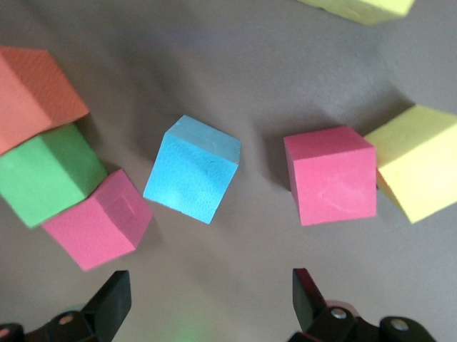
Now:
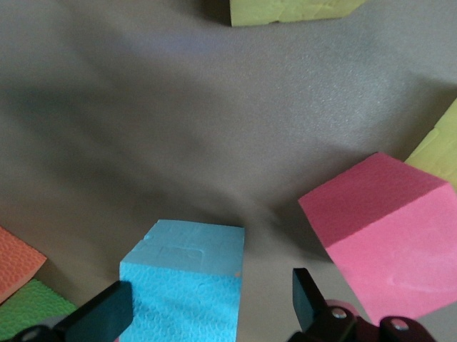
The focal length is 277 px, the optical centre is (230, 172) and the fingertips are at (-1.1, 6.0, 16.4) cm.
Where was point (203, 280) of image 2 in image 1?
[214, 159]
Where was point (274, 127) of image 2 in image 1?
[289, 81]
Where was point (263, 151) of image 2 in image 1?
[275, 94]
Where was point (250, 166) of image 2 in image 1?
[262, 102]
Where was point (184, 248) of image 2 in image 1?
[203, 138]
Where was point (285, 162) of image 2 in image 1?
[285, 109]
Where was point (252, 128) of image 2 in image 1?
[274, 76]
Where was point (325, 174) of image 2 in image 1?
[308, 127]
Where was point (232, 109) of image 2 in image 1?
[267, 57]
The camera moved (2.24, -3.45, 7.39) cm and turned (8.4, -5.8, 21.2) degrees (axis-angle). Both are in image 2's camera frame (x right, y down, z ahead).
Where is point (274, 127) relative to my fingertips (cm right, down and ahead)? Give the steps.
In image 1: (289, 81)
Lens distortion: small
Corrected for the turn = (289, 81) rotated by (-8.4, 5.8, -21.2) degrees = (286, 102)
Parallax in y = 102 - 127 = -25 px
Pixels from centre = 102 - 172 = -70 px
Depth = (focal length × move down - pixels from centre × move ahead) / parallax = (277 × (-3.45) - (-70) × 7.39) / (-25) = (-955.65 - (-517.3)) / (-25) = -438.35 / (-25) = 17.5 cm
Right of the camera = (x - centre x) × depth / focal length = (274 - 230) × 17.5 / 277 = 2.8 cm
Down from the camera = (y - centre y) × depth / focal length = (127 - 172) × 17.5 / 277 = -2.8 cm
Offset = (right, down, depth) - fingertips = (2.8, -2.8, 17.5) - (-1.1, 6.0, 16.4) = (3.9, -8.8, 1.1) cm
Between the fingers? no
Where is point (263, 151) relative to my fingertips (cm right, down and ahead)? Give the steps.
In image 1: (275, 94)
Lens distortion: small
Corrected for the turn = (275, 94) rotated by (-8.4, 5.8, -21.2) degrees = (278, 119)
Parallax in y = 119 - 151 = -32 px
Pixels from centre = 119 - 172 = -53 px
Depth = (focal length × move down - pixels from centre × move ahead) / parallax = (277 × (-3.45) - (-53) × 7.39) / (-32) = (-955.65 - (-391.67)) / (-32) = -563.98 / (-32) = 17.6 cm
Right of the camera = (x - centre x) × depth / focal length = (263 - 230) × 17.6 / 277 = 2.1 cm
Down from the camera = (y - centre y) × depth / focal length = (151 - 172) × 17.6 / 277 = -1.3 cm
Offset = (right, down, depth) - fingertips = (2.1, -1.3, 17.6) - (-1.1, 6.0, 16.4) = (3.2, -7.3, 1.2) cm
Between the fingers? no
